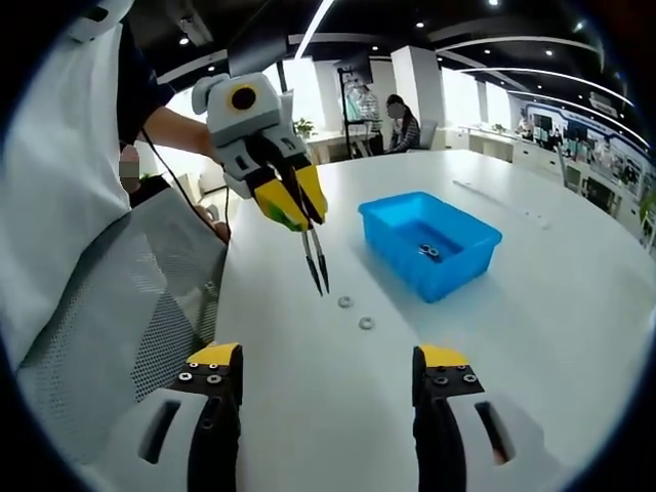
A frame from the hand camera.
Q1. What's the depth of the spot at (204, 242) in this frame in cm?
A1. 33 centimeters

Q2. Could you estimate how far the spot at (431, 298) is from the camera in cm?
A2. 20 centimeters

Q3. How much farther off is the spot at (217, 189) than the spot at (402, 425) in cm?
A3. 385 centimeters

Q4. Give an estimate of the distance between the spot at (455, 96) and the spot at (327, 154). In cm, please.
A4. 346 centimeters

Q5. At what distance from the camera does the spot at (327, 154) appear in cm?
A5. 291 centimeters

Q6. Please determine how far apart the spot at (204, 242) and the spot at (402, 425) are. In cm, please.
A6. 38 centimeters

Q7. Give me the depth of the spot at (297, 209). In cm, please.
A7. 15 centimeters

